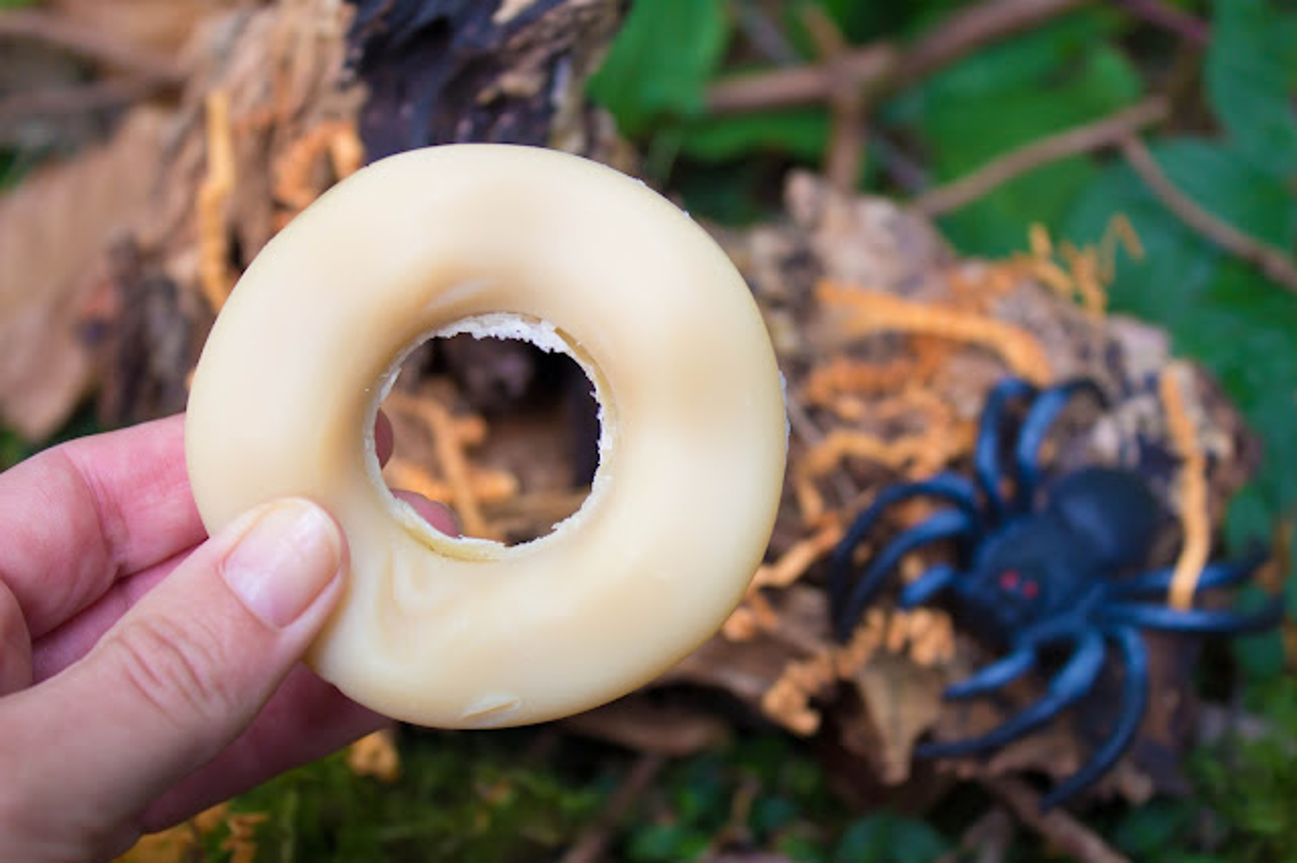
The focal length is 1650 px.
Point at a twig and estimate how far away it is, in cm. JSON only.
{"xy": [1040, 157], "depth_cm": 46.3}
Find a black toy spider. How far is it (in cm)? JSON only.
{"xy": [1040, 574], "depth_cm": 37.6}
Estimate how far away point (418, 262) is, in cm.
28.2
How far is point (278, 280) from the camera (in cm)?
28.1
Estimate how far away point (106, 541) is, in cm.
32.2
